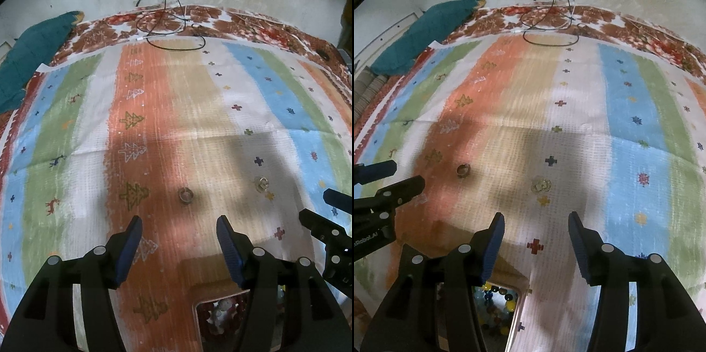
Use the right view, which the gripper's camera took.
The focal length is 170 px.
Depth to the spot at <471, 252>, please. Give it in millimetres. 75 mm.
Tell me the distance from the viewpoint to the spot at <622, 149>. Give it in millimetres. 220 mm.
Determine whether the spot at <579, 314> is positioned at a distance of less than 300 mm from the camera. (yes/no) Yes.
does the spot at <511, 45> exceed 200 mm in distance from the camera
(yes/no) Yes.
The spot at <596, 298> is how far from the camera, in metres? 0.147 m.
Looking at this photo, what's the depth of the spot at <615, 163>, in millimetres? 212 mm.
